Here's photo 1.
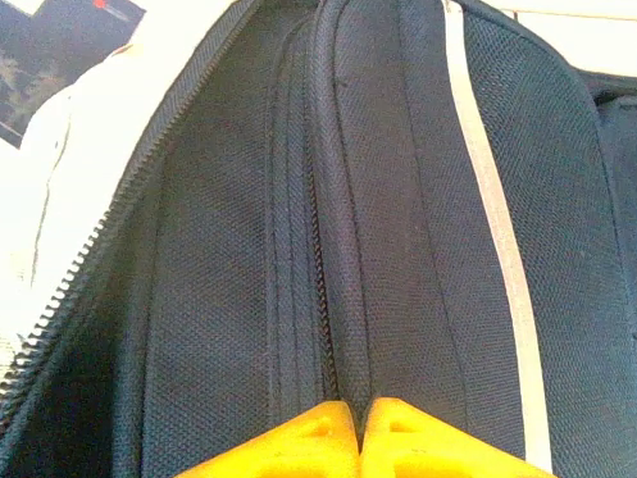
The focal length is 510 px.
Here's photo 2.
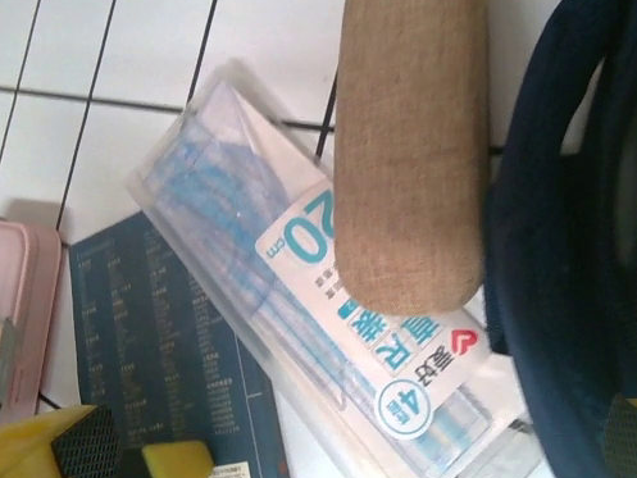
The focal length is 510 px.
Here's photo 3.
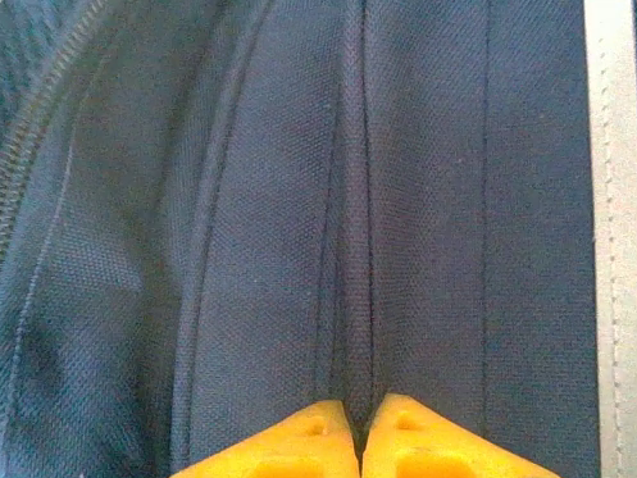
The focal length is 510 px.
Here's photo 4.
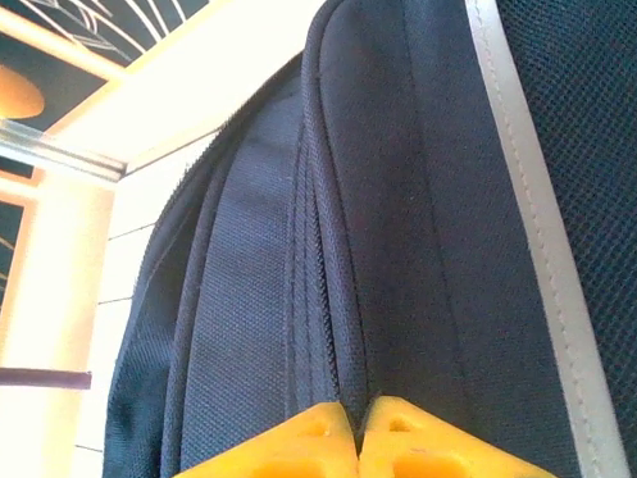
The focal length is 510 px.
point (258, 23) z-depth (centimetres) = 50.9
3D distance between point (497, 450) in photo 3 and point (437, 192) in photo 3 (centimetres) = 5.1
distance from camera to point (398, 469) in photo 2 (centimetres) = 20.4
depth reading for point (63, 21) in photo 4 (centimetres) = 53.7
